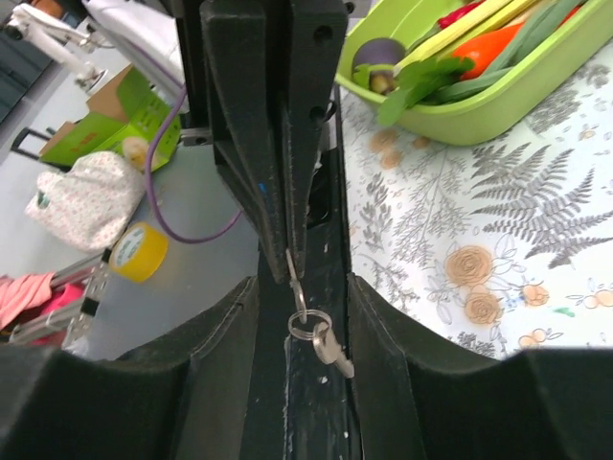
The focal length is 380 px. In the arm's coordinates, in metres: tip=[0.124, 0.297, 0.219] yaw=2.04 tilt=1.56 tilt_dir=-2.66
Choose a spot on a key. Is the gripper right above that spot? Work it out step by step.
Key: pixel (324, 342)
Spot straight below the gripper: (449, 405)
Gap right in the image ≈ -0.014 m
Gap up in the image ≈ -0.006 m, after correcting for the viewing angle (in raw pixels, the point is above the landing spot)
Image right, in the arm's axes = (cos(yaw), sin(yaw)) = (cos(2.04), sin(2.04)) = (-0.452, 0.892)
Image up, in the arm's axes = (-sin(yaw), cos(yaw)) = (-0.892, -0.452)
Move = gap right × image right + gap up × image up = -0.014 × (-0.452, 0.892) + (-0.006) × (-0.892, -0.452) = (0.012, -0.010) m
New position = tip + move = (0.124, 0.297) + (0.012, -0.010) = (0.136, 0.287) m
Length of the move = √(0.012² + (-0.010)²) = 0.016 m
Lined up (within 0.02 m)? 0.016 < 0.02, so yes
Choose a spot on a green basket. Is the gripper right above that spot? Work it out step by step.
Green basket: pixel (469, 122)
Spot straight below the gripper: (449, 405)
Gap right in the image ≈ 0.087 m
Gap up in the image ≈ 0.224 m
Image right, in the arm's axes = (cos(yaw), sin(yaw)) = (cos(2.04), sin(2.04)) = (-0.452, 0.892)
Image up, in the arm's axes = (-sin(yaw), cos(yaw)) = (-0.892, -0.452)
Move = gap right × image right + gap up × image up = 0.087 × (-0.452, 0.892) + 0.224 × (-0.892, -0.452) = (-0.239, -0.024) m
New position = tip + move = (0.124, 0.297) + (-0.239, -0.024) = (-0.115, 0.273) m
Length of the move = √((-0.239)² + (-0.024)²) = 0.240 m
Lined up (within 0.02 m)? 0.240 ≥ 0.02, so no
